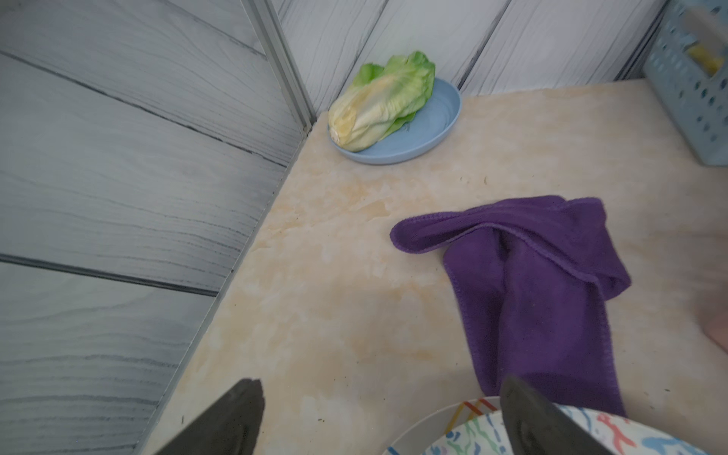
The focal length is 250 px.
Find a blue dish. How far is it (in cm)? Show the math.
Location: (423, 133)
Endpoints: (350, 158), (461, 98)
Apparent size = √((461 - 350)² + (158 - 98)²) = 126 px
Real size ≈ 17.1 cm
Depth = focal length × real size / apparent size = 250 × 17.1 / 126 = 33.9 cm
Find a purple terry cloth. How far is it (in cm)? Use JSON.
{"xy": [534, 267], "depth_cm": 19.5}
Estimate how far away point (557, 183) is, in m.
0.265
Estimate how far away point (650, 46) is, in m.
0.309
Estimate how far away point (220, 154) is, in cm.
34.1
